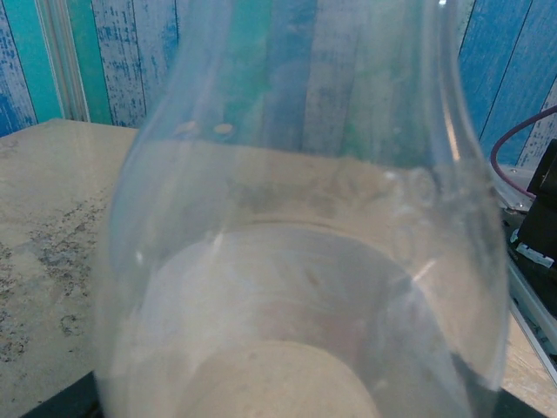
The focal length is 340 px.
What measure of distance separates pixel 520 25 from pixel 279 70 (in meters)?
0.395

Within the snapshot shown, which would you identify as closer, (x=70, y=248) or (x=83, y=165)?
(x=70, y=248)

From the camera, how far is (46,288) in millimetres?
277

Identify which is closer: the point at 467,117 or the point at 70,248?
the point at 70,248

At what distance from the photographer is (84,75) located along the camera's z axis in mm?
679

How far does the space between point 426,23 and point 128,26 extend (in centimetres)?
51.8

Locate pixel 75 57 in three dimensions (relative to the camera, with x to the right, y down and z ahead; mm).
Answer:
(-397, -293, 651)

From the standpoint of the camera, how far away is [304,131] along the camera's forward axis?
466 mm

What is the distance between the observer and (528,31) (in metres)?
0.530

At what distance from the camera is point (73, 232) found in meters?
0.346

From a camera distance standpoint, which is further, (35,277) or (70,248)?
(70,248)

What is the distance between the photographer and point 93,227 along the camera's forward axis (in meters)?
0.356

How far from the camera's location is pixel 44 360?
0.730ft

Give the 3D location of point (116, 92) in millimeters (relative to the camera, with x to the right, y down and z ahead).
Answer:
(-332, -236, 684)

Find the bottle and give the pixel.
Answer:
(296, 261)

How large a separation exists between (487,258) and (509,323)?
0.315ft

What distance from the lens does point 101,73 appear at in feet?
2.200

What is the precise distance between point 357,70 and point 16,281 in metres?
0.468
